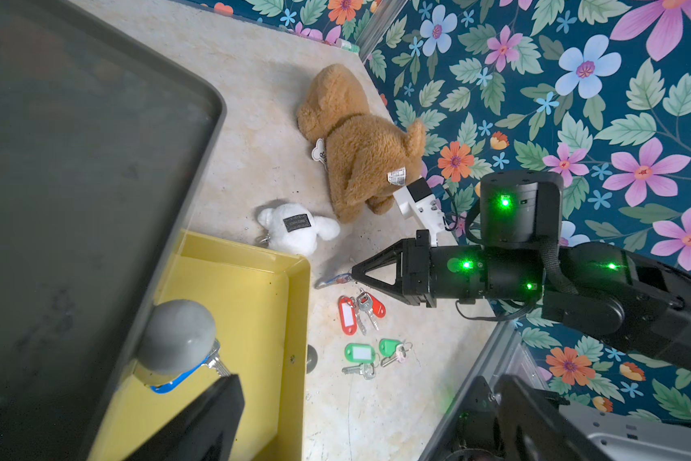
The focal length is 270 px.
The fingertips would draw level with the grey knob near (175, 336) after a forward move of 2 cm.
